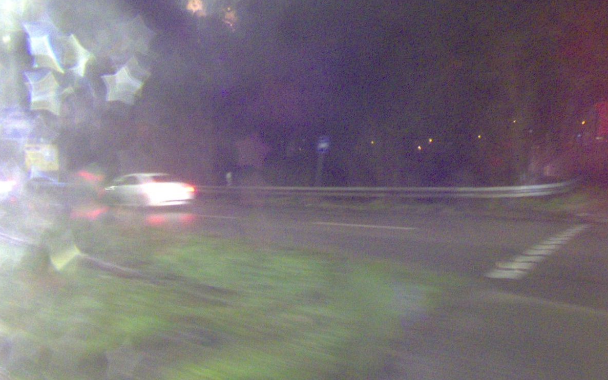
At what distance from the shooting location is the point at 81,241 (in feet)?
24.4

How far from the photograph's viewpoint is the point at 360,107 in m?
46.7

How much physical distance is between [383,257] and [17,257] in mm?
5587

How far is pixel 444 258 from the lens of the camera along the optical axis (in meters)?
7.64

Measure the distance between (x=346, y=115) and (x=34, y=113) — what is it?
34633 millimetres

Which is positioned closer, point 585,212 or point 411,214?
point 585,212

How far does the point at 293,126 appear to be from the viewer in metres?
56.1

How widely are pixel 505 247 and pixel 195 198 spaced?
1206cm

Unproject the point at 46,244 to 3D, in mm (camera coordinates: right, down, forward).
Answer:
(-3780, 773, 7342)

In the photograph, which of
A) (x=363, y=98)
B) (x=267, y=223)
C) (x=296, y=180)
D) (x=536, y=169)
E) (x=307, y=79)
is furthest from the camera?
(x=307, y=79)

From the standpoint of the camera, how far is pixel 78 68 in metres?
9.35

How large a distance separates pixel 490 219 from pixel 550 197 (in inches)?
216

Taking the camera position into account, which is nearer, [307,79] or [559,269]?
[559,269]

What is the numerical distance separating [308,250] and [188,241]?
2.36 meters

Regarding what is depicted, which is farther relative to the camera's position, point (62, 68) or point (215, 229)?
point (215, 229)

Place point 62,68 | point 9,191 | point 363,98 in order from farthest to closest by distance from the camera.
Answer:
point 363,98 > point 9,191 > point 62,68

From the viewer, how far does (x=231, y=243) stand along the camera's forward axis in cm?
881

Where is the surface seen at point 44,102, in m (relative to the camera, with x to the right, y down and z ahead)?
(-4.86, -1.60, 9.29)

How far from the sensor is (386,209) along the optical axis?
670 inches

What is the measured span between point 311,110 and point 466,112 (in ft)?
141

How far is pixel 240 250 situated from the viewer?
301 inches

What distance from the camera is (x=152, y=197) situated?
18.5 m

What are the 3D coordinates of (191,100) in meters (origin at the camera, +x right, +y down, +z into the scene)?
(-6.63, -5.14, 29.67)
